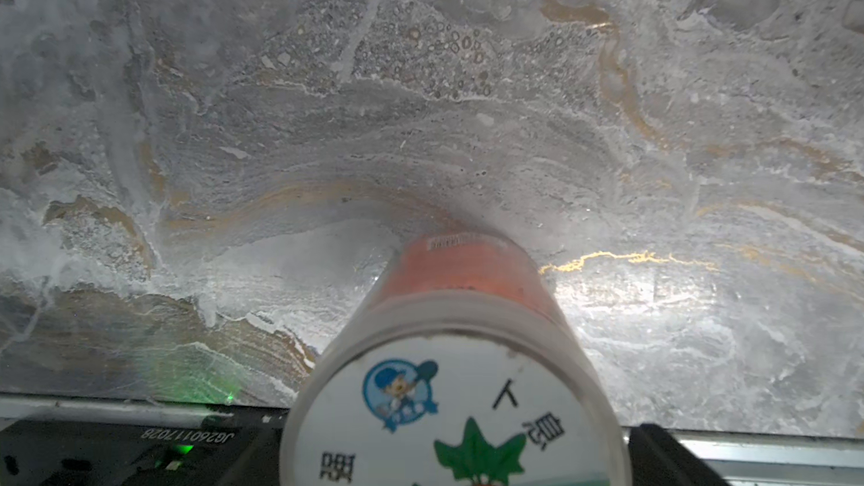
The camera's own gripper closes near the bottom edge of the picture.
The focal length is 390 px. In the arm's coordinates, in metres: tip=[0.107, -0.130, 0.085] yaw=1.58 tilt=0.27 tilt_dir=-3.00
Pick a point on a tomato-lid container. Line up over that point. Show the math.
Tomato-lid container: at (466, 383)
Going straight down, the gripper lands at: (452, 449)
Offset right in the picture ≈ 0.003 m
Offset up in the picture ≈ 0.023 m
Picture right, in the arm's axes = (cos(yaw), sin(yaw)) = (cos(1.58), sin(1.58)) = (-0.009, 1.000)
Picture up, in the arm's axes = (-sin(yaw), cos(yaw)) = (-1.000, -0.009)
Move = offset right · picture right + offset up · picture up = 0.003 · (-0.009, 1.000) + 0.023 · (-1.000, -0.009) = (-0.023, 0.003) m
Target = tip + move = (0.107, -0.130) + (-0.023, 0.003) = (0.084, -0.127) m
Distance to move = √((-0.023)² + 0.003²) = 0.023 m
Lined up before the move (within 0.02 m)? 0.023 ≥ 0.02, so no
